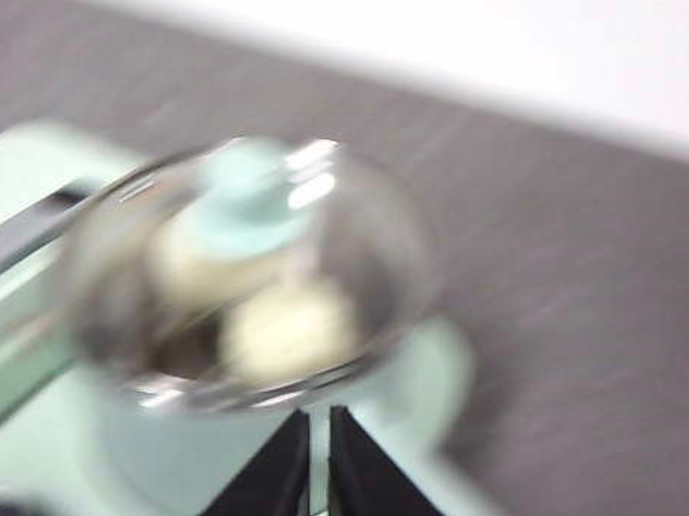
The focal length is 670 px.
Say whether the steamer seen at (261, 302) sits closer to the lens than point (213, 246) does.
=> No.
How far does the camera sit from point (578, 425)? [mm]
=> About 403 millimetres.
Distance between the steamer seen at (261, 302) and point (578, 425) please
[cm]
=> About 21.7 centimetres.
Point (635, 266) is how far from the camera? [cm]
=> About 52.0 centimetres.
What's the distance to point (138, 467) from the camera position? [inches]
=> About 10.5 inches.
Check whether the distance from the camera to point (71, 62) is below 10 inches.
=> No.
